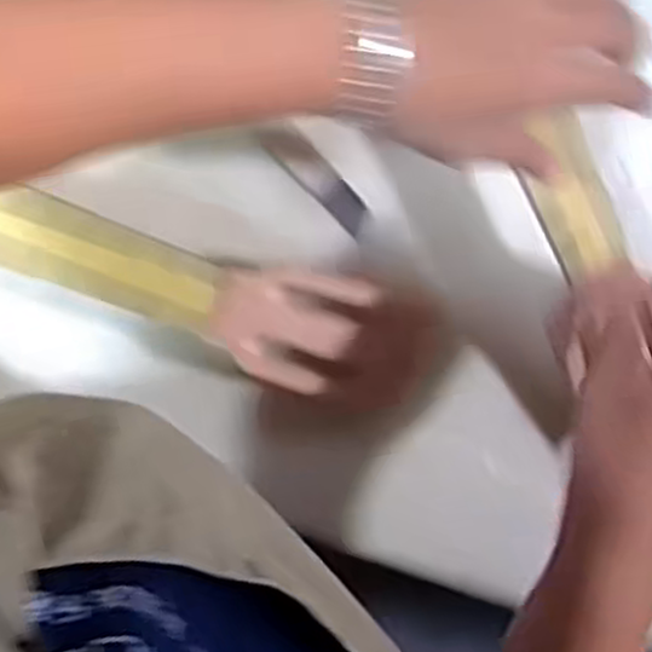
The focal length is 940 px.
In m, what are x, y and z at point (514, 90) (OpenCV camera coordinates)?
(0.076, -0.096, 0.378)

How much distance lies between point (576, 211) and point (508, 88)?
111mm

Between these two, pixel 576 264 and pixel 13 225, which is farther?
pixel 576 264

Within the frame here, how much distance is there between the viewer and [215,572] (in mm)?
245

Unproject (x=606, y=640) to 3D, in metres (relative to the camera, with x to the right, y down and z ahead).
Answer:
(0.115, 0.128, 0.423)

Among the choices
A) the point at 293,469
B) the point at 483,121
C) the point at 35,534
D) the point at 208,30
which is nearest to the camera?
the point at 35,534

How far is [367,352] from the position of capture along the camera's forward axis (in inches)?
19.49

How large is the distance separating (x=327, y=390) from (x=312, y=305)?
0.149ft

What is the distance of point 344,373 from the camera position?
0.498 m

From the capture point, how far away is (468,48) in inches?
15.15

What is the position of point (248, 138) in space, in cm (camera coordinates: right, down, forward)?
(-4.3, -10.3, 50.4)

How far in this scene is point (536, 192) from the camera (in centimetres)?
46.7

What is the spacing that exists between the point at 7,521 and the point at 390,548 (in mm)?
350

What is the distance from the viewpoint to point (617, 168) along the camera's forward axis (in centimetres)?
51.1

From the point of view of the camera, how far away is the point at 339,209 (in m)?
0.510

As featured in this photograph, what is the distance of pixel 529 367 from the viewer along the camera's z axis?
0.565 meters

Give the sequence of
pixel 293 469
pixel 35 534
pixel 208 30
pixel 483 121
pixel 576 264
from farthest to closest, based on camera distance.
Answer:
1. pixel 293 469
2. pixel 576 264
3. pixel 483 121
4. pixel 208 30
5. pixel 35 534

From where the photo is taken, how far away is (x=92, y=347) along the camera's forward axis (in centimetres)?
50.4

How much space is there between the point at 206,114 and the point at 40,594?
0.180 meters

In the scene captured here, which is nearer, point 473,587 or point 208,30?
point 208,30

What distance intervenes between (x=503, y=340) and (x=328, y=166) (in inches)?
6.10

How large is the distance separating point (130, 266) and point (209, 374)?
94mm

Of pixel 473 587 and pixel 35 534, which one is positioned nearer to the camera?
pixel 35 534
